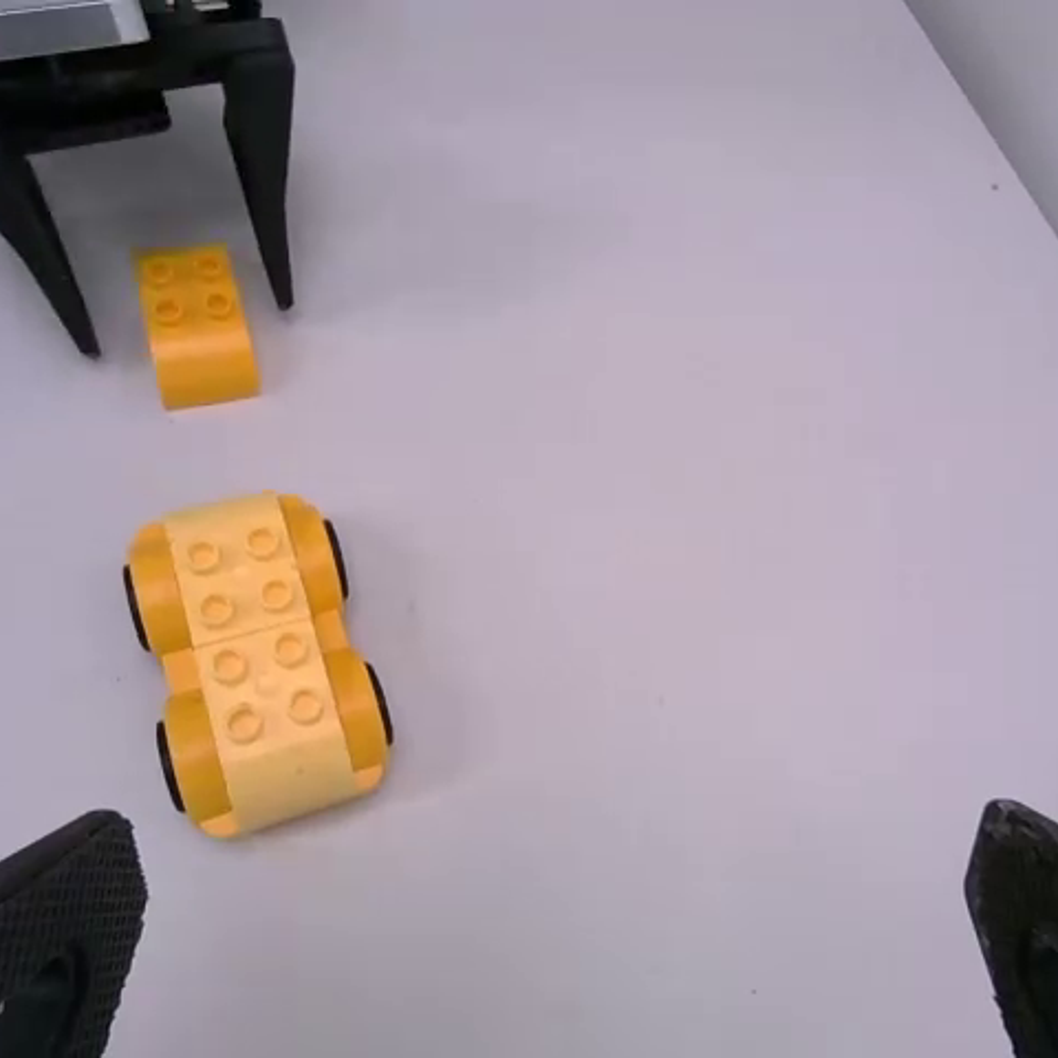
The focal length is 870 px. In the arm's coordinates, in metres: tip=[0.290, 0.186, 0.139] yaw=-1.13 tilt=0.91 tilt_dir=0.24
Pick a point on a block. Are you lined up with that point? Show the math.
Block: at (199, 336)
Spot straight below the gripper: (407, 908)
Error right in the image ≈ -0.080 m
Error up in the image ≈ 0.172 m
Image right, in the arm's axes = (cos(yaw), sin(yaw)) = (cos(-1.13), sin(-1.13)) = (0.427, -0.904)
Image up, in the arm's axes = (-sin(yaw), cos(yaw)) = (0.904, 0.427)
Move = error right * image right + error up * image up = -0.080 * (0.427, -0.904) + 0.172 * (0.904, 0.427) = (0.121, 0.146) m
New position = tip + move = (0.290, 0.186) + (0.121, 0.146) = (0.411, 0.332) m
Distance to move = sqrt(0.121^2 + 0.146^2) = 0.190 m
Lined up (within 0.02 m)? 0.190 >= 0.02, so no
